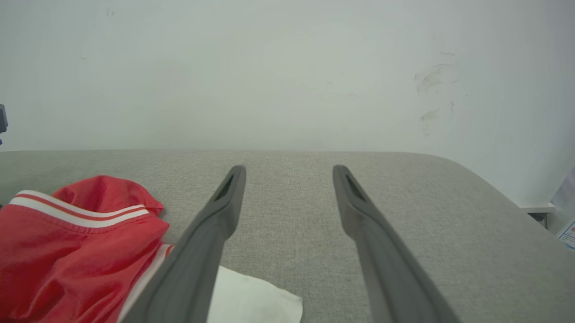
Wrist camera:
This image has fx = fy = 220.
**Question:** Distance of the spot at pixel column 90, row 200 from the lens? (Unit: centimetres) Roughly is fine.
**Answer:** around 20 cm

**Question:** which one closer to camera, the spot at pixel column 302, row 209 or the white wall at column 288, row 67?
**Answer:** the spot at pixel column 302, row 209

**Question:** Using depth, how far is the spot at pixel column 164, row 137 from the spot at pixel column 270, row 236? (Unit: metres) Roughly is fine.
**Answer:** around 0.52 m

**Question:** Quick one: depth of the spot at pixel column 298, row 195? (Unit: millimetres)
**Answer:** around 286 mm

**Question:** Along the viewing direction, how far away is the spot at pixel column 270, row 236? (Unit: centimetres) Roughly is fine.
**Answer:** around 23 cm

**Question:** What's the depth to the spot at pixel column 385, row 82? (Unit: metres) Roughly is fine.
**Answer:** around 0.52 m

